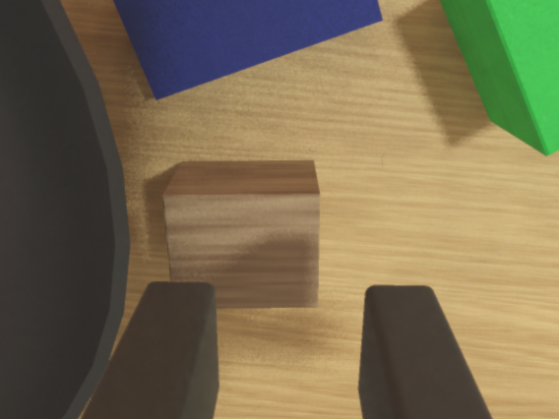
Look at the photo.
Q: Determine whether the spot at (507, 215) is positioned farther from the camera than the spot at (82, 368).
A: Yep.
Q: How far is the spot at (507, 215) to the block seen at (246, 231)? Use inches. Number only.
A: 3.0
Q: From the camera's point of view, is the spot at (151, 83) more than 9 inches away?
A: Nope.
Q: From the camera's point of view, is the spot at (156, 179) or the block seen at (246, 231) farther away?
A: spot at (156, 179)
